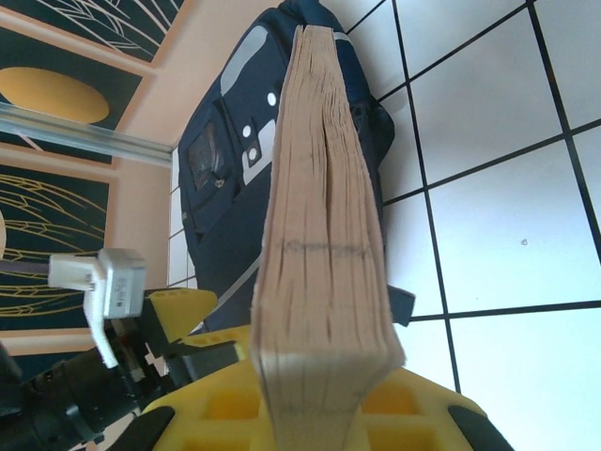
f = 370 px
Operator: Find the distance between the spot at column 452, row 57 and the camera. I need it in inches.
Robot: About 11.4 inches.
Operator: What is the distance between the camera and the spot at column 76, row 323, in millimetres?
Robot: About 704 millimetres.
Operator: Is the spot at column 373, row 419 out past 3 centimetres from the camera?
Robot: Yes.
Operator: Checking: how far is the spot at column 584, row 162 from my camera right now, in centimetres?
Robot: About 21.3 centimetres.
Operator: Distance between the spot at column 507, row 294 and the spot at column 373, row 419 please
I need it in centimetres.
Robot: About 21.8 centimetres.
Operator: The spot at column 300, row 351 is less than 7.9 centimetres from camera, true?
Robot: Yes.
